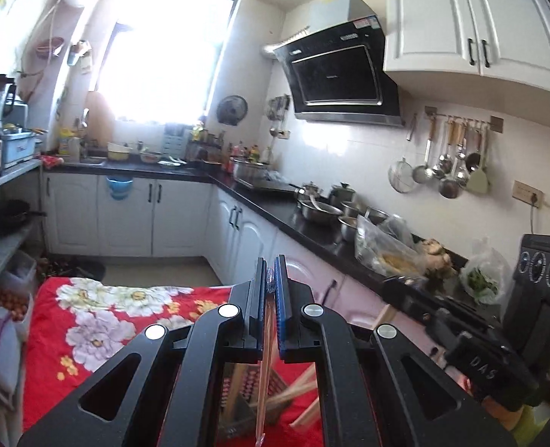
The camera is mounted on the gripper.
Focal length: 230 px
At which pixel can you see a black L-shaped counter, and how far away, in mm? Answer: column 305, row 227, 915 mm
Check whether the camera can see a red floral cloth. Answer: Yes
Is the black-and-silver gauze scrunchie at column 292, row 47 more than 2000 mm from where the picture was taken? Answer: There isn't a black-and-silver gauze scrunchie in this view.
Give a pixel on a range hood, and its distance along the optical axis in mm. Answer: column 343, row 75, 1091 mm
